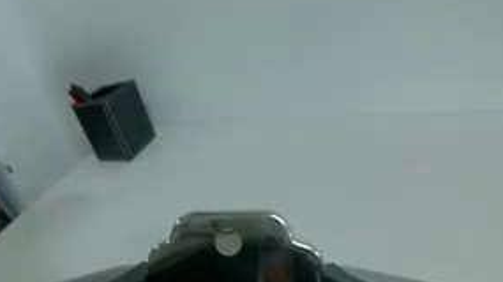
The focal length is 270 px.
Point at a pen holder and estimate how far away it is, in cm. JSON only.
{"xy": [117, 124], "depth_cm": 42.5}
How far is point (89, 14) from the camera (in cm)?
48.8
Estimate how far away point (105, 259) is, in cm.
28.6
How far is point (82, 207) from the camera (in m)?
0.381
